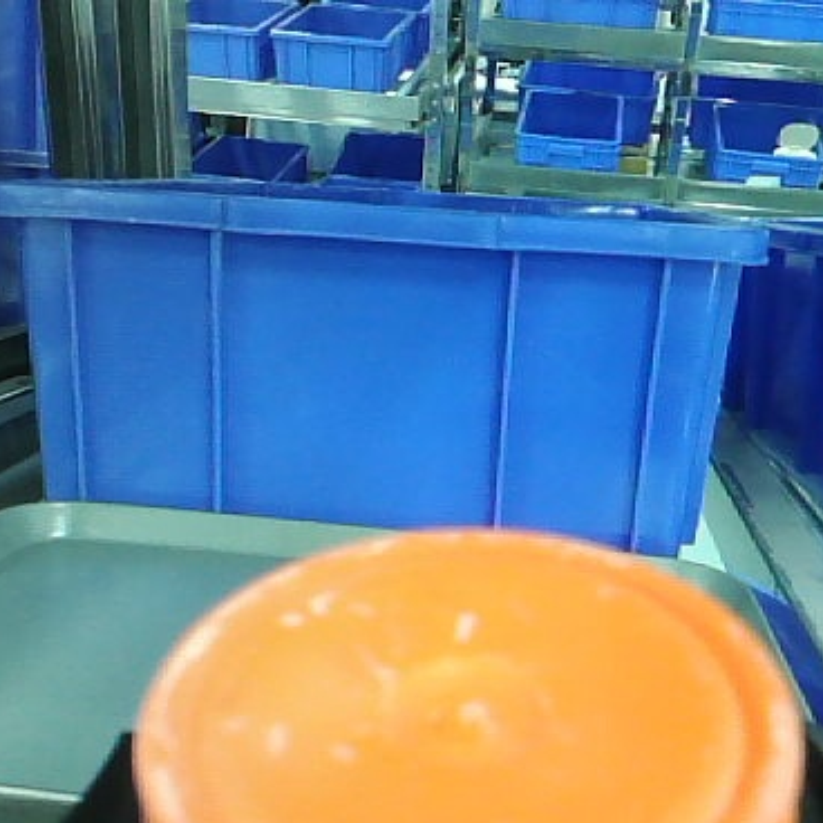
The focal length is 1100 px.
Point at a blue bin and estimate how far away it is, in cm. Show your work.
Location: (490, 358)
Edges: (29, 322), (717, 386)
Size in the image = sqrt((717 - 29)**2 + (386 - 322)**2) = 691 px
True size ~ 32.6 cm
Distance = focal length * true size / size in the image = 1100 * 32.6 / 691 = 51.9 cm
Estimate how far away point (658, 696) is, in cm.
8.1
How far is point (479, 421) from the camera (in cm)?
52.6
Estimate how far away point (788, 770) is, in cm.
7.5
